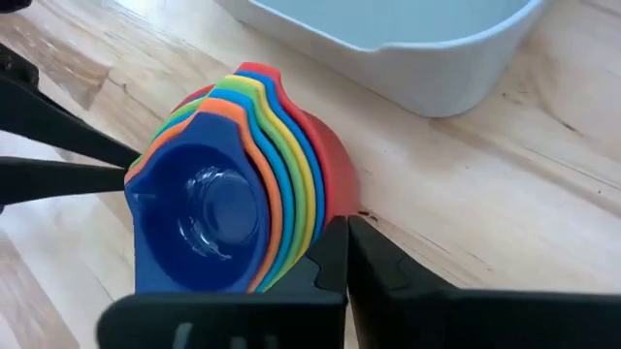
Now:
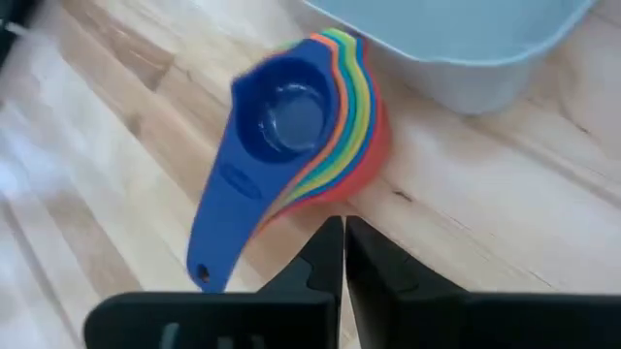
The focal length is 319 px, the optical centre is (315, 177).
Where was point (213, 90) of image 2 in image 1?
[152, 104]
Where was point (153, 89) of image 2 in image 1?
[87, 107]
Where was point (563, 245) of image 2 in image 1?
[558, 266]
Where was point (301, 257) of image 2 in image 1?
on the gripper
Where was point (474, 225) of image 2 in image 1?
[452, 247]
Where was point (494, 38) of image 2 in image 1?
[458, 26]
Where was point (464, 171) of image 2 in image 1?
[435, 182]
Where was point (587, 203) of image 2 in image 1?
[581, 213]
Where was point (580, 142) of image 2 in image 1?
[567, 142]
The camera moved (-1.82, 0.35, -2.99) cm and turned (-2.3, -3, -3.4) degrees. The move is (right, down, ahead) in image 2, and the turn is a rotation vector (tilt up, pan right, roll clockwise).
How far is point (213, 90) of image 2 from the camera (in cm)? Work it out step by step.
Match in image 1: (152, 104)
Lens distortion: small
Without the rotation = (152, 104) rotated by (2.3, 3, 3.4) degrees = (176, 83)
Shift in x = 176 - 213 = -37 px
Pixels from centre = 176 - 315 = -139 px
Depth = (focal length * move right - pixels from centre * move ahead) / shift = (319 * (-1.82) - (-139) * (-2.99)) / (-37) = (-580.58 - 415.61) / (-37) = -996.19 / (-37) = 26.9 cm
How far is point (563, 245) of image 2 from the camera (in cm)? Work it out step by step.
Match in image 1: (558, 266)
Lens distortion: small
Without the rotation = (558, 266) rotated by (2.3, 3, 3.4) degrees = (577, 271)
Shift in y = 271 - 245 = 26 px
Pixels from centre = 271 - 177 = 94 px
Depth = (focal length * move down - pixels from centre * move ahead) / shift = (319 * 0.35 - 94 * (-2.99)) / 26 = (111.65 - (-281.06)) / 26 = 392.71 / 26 = 15.1 cm
